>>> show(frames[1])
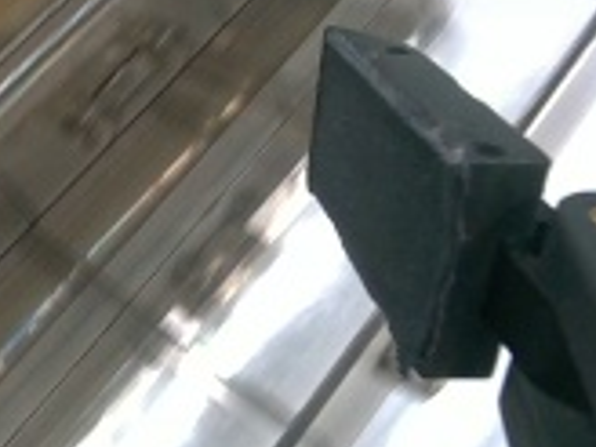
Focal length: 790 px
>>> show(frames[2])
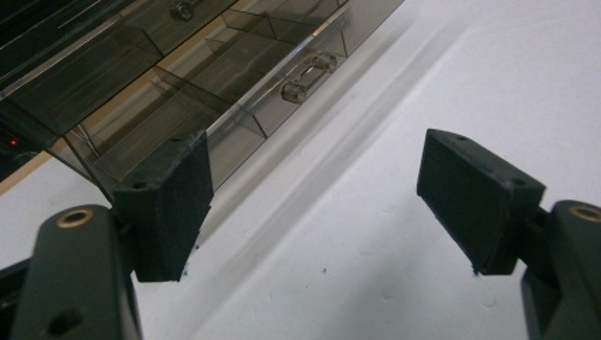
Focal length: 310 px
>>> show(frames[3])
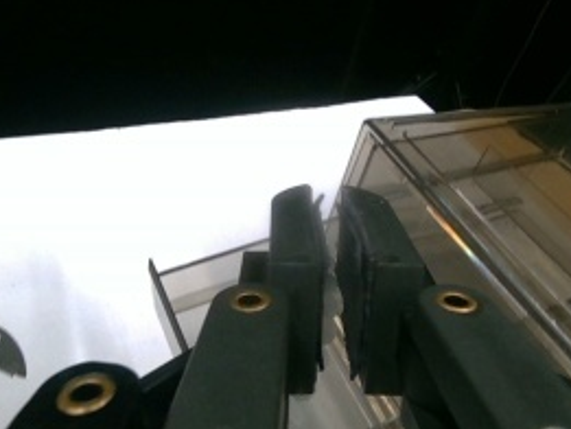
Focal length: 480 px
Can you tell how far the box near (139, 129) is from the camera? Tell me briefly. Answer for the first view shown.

193 millimeters.

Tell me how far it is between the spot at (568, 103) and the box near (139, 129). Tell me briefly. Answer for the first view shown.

roughly 130 millimeters

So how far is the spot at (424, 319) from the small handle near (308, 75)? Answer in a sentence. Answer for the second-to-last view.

It's about 123 millimeters.

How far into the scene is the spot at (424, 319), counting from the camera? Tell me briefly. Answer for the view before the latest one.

Maybe 116 millimeters.

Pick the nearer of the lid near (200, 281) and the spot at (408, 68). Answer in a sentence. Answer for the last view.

The lid near (200, 281) is the nearer one.

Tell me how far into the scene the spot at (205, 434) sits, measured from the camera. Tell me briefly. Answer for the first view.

217 millimeters, roughly.

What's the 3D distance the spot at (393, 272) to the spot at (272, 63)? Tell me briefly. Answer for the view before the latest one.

Looks like 172 millimeters.

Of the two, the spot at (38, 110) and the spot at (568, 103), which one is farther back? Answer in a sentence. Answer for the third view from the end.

The spot at (568, 103), it's more distant.

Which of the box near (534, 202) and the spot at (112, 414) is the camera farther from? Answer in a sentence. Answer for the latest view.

That's the box near (534, 202).

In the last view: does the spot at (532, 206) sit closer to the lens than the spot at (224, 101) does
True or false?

True.

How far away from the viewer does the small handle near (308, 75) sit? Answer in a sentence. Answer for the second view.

I'd estimate 160 millimeters.

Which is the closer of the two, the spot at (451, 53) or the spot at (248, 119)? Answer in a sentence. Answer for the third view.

It's the spot at (248, 119).

